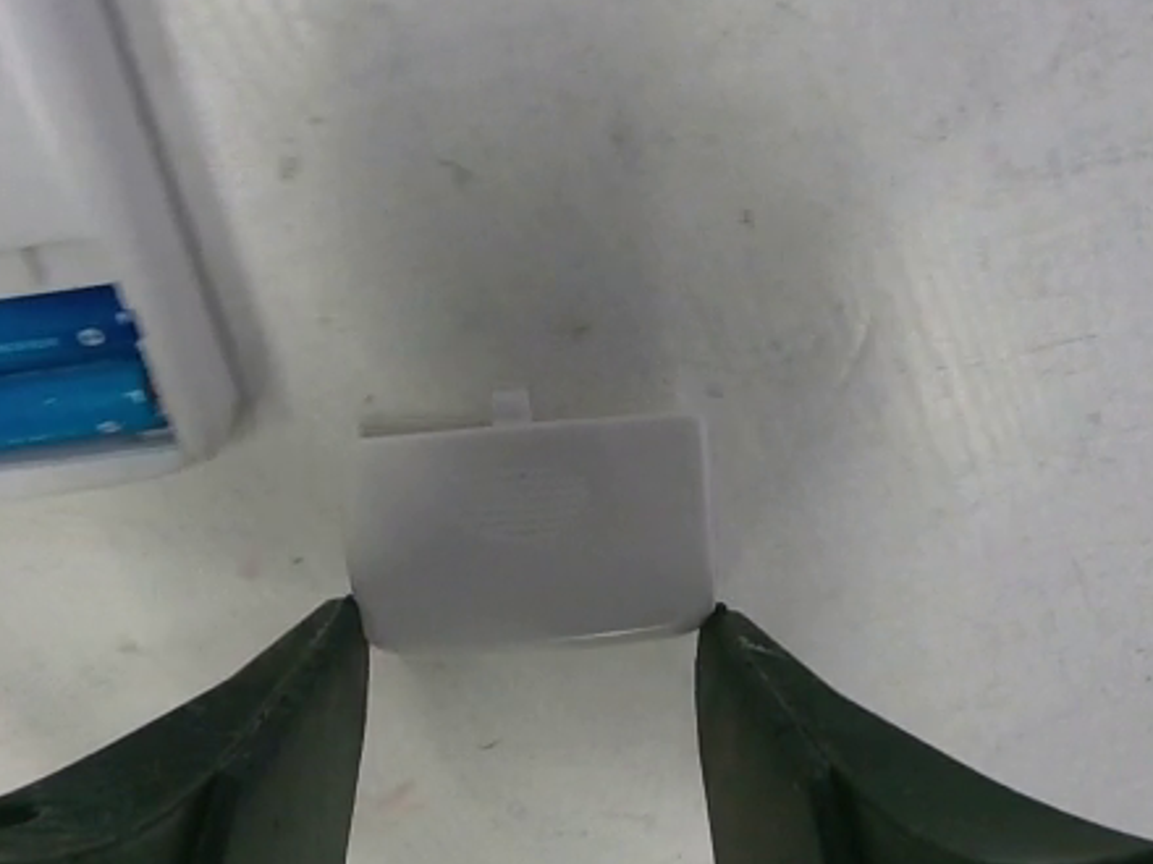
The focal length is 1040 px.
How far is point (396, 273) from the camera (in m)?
0.128
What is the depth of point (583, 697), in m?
0.168
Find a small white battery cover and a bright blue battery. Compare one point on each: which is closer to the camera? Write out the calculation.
Small white battery cover: pixel (517, 530), depth ≈ 14.0 cm
Bright blue battery: pixel (74, 325), depth ≈ 11.7 cm
Depths: 11.7 < 14.0
Closer to the camera: bright blue battery
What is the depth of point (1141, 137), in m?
0.117
